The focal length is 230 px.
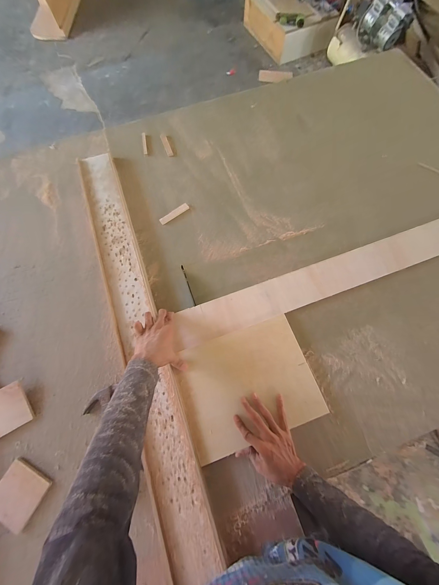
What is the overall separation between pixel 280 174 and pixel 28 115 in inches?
83.68

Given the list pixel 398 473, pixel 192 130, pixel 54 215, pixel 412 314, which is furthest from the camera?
pixel 398 473

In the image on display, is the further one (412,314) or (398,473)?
(398,473)

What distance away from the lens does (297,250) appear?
0.667 metres

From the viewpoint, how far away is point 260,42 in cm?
194.2

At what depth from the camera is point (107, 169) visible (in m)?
0.735

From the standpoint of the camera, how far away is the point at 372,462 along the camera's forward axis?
113.2cm

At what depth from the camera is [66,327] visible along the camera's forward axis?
0.606 m

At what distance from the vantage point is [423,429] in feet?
1.691

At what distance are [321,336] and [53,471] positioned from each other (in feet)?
2.293

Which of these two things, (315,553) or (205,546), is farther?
(205,546)

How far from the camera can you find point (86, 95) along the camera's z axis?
178.2 cm

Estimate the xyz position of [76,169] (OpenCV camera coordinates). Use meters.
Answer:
(-0.468, -0.403, 0.745)

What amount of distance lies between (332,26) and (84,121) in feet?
6.924

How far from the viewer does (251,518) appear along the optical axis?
47.5 centimetres

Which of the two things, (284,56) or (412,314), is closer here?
(412,314)

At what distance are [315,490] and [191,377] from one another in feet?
1.038

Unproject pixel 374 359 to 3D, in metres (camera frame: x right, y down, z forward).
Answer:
(0.387, 0.168, 0.571)

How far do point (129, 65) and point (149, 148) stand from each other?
182.0 cm

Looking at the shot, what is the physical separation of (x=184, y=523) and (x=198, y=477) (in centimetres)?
8.3

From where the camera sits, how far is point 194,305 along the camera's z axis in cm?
61.9

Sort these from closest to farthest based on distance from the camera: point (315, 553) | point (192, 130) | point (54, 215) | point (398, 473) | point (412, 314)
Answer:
point (315, 553) < point (412, 314) < point (54, 215) < point (192, 130) < point (398, 473)

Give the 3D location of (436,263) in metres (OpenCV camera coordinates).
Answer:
(0.622, -0.082, 0.654)
